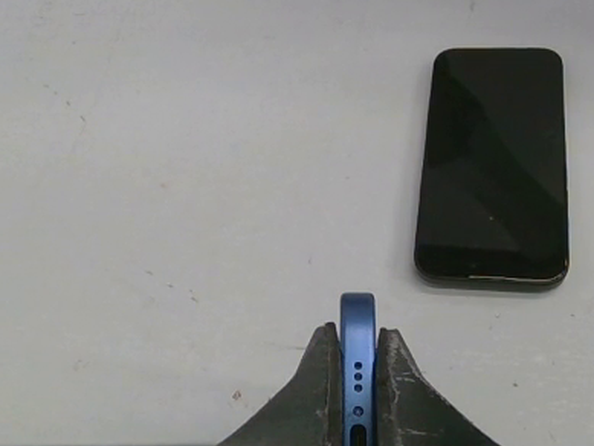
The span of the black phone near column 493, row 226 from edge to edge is seventy millimetres.
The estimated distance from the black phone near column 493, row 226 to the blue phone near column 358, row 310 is one hundred sixty-nine millimetres.
